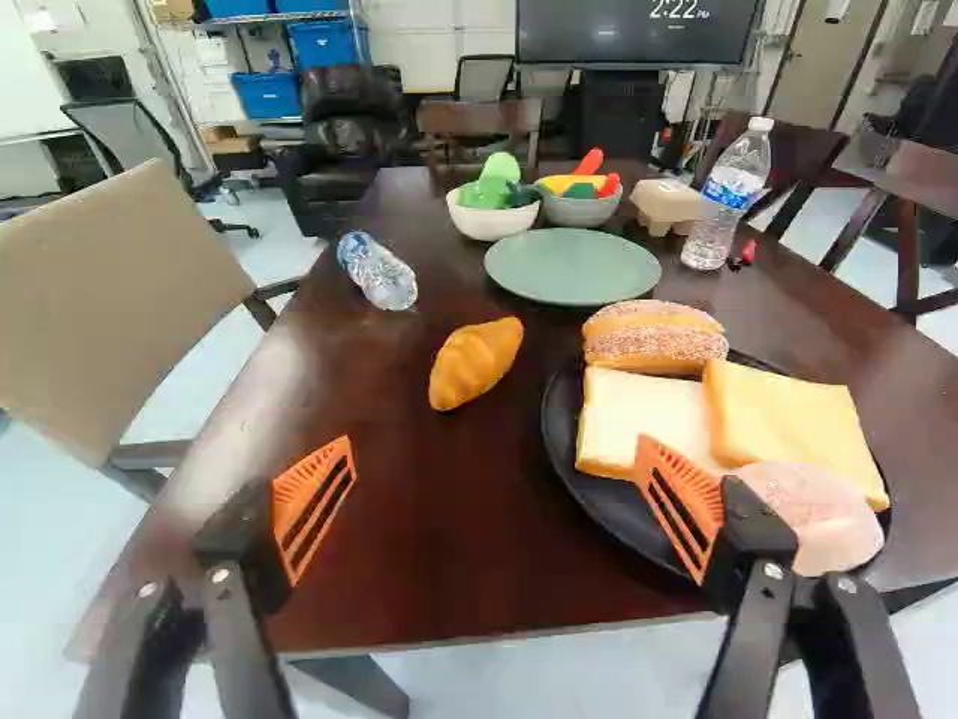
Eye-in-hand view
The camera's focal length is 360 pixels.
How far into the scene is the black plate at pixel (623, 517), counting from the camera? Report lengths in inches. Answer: Around 9.4 in
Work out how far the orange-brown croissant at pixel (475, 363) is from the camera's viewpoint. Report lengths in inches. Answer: Around 12.6 in
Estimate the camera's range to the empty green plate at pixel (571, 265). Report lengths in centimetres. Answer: Around 53.3 cm
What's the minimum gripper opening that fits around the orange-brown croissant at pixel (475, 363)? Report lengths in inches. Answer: Around 2.6 in
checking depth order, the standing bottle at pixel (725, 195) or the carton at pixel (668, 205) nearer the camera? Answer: The standing bottle
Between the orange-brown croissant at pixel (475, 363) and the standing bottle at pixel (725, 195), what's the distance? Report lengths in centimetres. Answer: Around 42.3 cm
